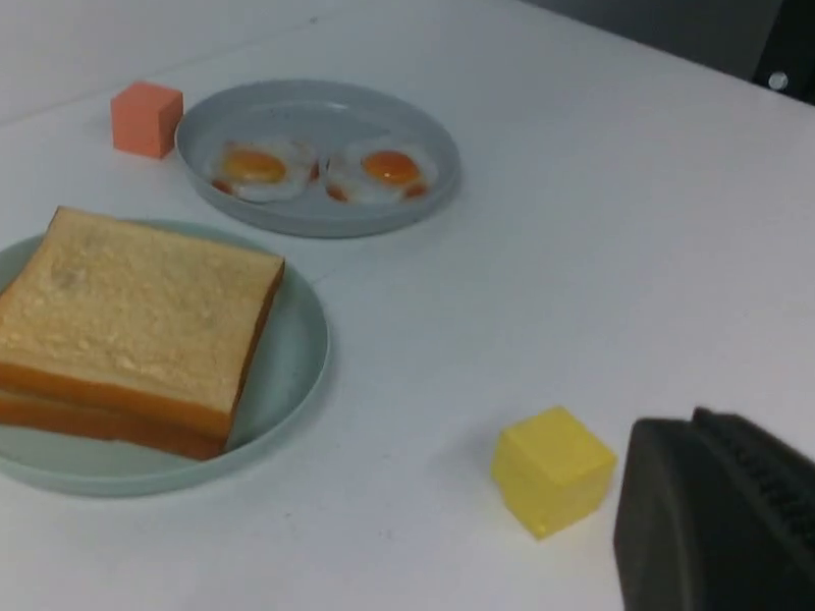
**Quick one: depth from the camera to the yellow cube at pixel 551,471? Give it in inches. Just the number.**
14.5

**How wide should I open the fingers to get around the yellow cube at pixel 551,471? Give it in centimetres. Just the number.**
4.8

